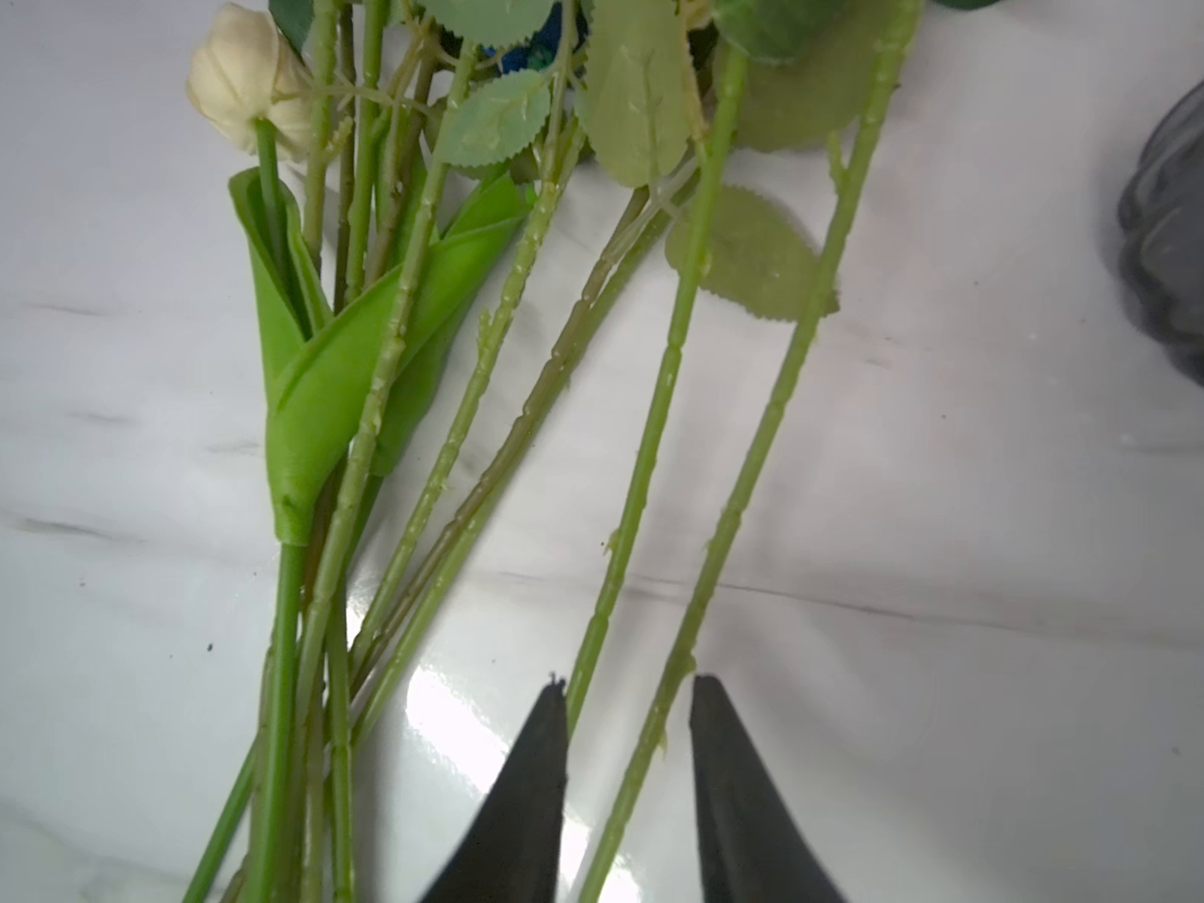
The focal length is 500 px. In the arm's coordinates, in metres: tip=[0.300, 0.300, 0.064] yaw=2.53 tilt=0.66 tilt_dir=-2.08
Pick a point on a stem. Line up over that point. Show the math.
Stem: pixel (594, 644)
Where the gripper would land: (642, 658)
Offset right in the picture ~ -0.015 m
Offset up in the picture ~ 0.003 m
Picture right, in the arm's axes = (cos(yaw), sin(yaw)) = (cos(2.53), sin(2.53)) = (-0.819, 0.574)
Picture up, in the arm's axes = (-sin(yaw), cos(yaw)) = (-0.574, -0.819)
Move = offset right * picture right + offset up * picture up = -0.015 * (-0.819, 0.574) + 0.003 * (-0.574, -0.819) = (0.011, -0.011) m
New position = tip + move = (0.300, 0.300) + (0.011, -0.011) = (0.311, 0.289) m
Distance to move = sqrt(0.011**2 + (-0.011)**2) = 0.016 m
Lined up before the move (within 0.02 m)? 0.016 < 0.02, so yes
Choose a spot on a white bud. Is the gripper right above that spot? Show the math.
White bud: pixel (247, 83)
Where the gripper would land: (642, 658)
Offset right in the picture ~ -0.117 m
Offset up in the picture ~ 0.155 m
Picture right, in the arm's axes = (cos(yaw), sin(yaw)) = (cos(2.53), sin(2.53)) = (-0.819, 0.574)
Picture up, in the arm's axes = (-sin(yaw), cos(yaw)) = (-0.574, -0.819)
Move = offset right * picture right + offset up * picture up = -0.117 * (-0.819, 0.574) + 0.155 * (-0.574, -0.819) = (0.007, -0.194) m
New position = tip + move = (0.300, 0.300) + (0.007, -0.194) = (0.307, 0.106) m
Distance to move = sqrt(0.007**2 + (-0.194)**2) = 0.194 m
Lined up (within 0.02 m)? 0.194 >= 0.02, so no
